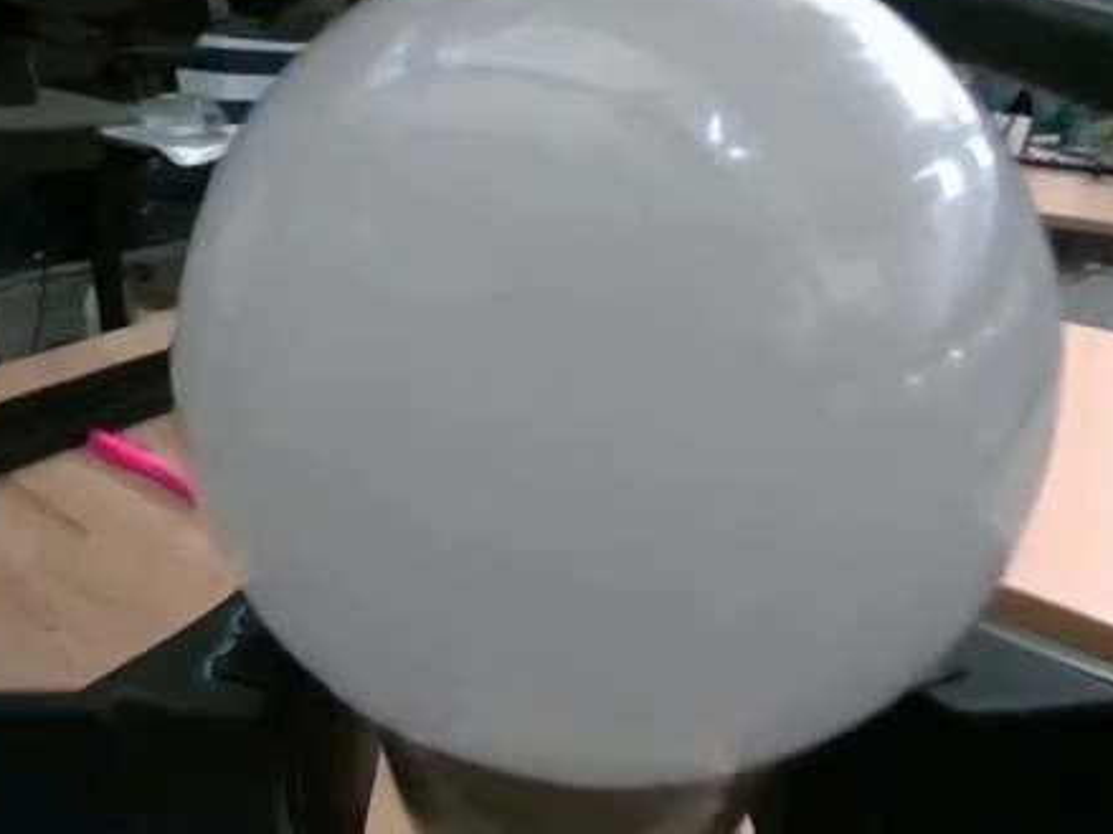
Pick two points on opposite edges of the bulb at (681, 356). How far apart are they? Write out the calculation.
True span ≈ 6.4 cm
Opposite edges: (176, 356), (1058, 356)
Apparent span = 1058 - 176 = 882 px
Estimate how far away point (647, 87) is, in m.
0.055
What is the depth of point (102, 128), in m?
0.887
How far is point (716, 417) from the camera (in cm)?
5.4
